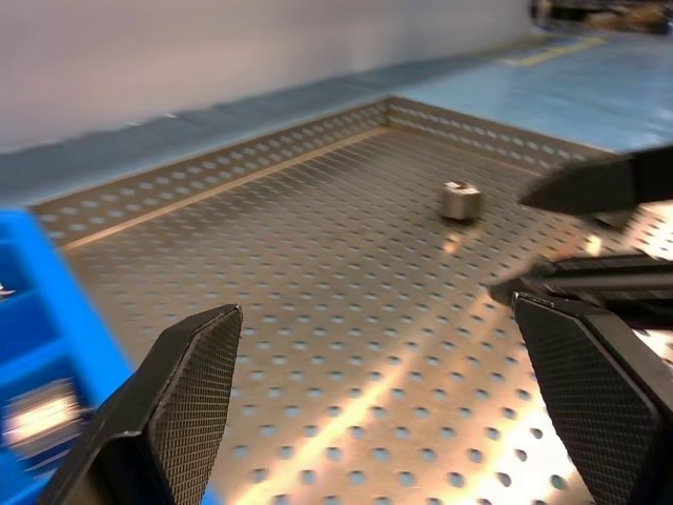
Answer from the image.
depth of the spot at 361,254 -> 12.9 inches
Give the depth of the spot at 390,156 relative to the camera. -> 18.7 inches
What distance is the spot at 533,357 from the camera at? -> 3.9 inches
